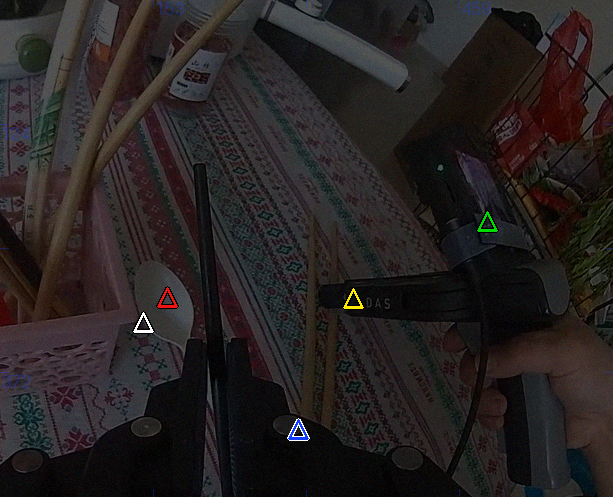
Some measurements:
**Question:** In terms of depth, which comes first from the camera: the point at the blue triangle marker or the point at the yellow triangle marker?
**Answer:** the point at the blue triangle marker

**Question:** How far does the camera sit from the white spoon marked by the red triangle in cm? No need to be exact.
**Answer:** 23 cm

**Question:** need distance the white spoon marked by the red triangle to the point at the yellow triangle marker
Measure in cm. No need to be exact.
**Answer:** 12 cm

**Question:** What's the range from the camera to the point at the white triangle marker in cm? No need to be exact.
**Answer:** 23 cm

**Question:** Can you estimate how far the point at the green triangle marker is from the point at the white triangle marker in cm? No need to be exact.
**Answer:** 22 cm

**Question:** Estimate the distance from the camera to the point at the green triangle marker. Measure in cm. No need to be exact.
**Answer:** 20 cm

